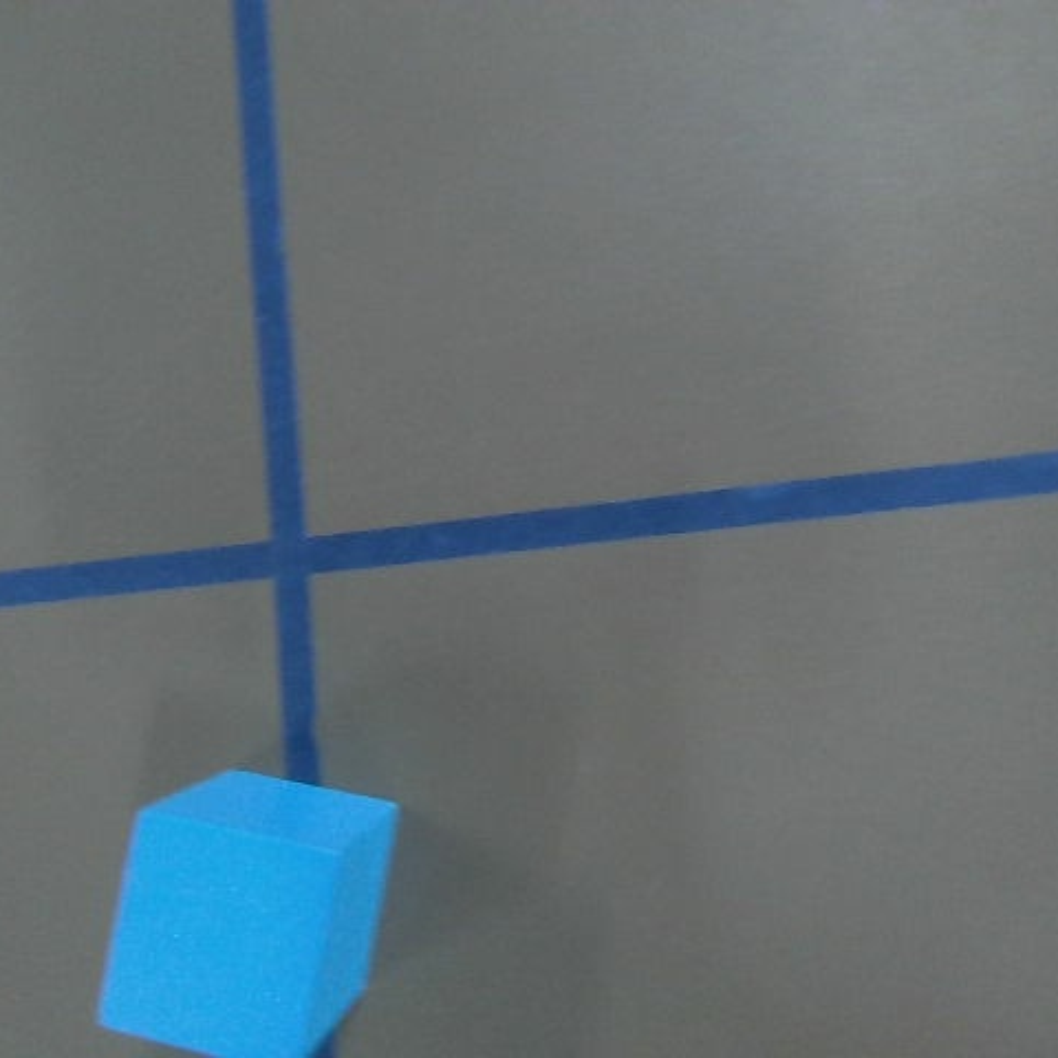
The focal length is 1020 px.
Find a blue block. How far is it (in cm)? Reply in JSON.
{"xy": [256, 871], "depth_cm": 22.1}
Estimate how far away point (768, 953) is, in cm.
25.2
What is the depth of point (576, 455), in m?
0.264
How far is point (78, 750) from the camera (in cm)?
28.2
